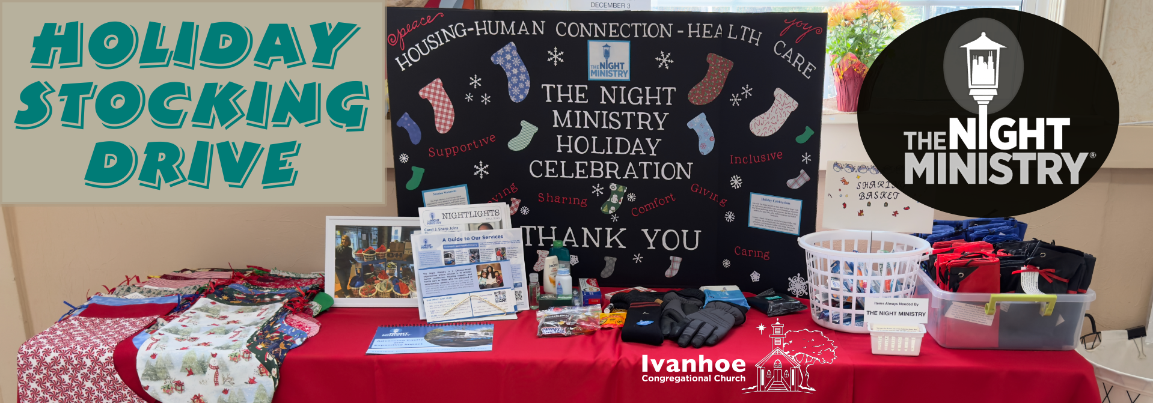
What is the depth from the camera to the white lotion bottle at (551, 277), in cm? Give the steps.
Edges: (552, 255), (549, 294)
True size across the line of sight ≈ 13.4 cm
Size in the image = sqrt((552 - 549)^2 + (294 - 255)^2) = 39 px
Focal length ≈ 590 px
Depth = focal length * true size / size in the image = 590 * 13.4 / 39 = 202.7 cm
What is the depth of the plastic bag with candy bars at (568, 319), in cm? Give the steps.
Edges: (538, 322), (600, 320)
True size across the line of sight ≈ 19.7 cm
Size in the image = sqrt((600 - 538)^2 + (322 - 320)^2) = 62 px
Depth = focal length * true size / size in the image = 590 * 19.7 / 62 = 187.5 cm
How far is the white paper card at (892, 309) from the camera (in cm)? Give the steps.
Edges: (864, 310), (928, 311)
True size across the line of sight ≈ 18.1 cm
Size in the image = sqrt((928 - 864)^2 + (311 - 310)^2) = 64 px
Depth = focal length * true size / size in the image = 590 * 18.1 / 64 = 166.9 cm
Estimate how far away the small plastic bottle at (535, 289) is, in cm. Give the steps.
Edges: (534, 272), (534, 309)
True size across the line of sight ≈ 13.1 cm
Size in the image = 309 - 272 = 37 px
Depth = focal length * true size / size in the image = 590 * 13.1 / 37 = 208.9 cm
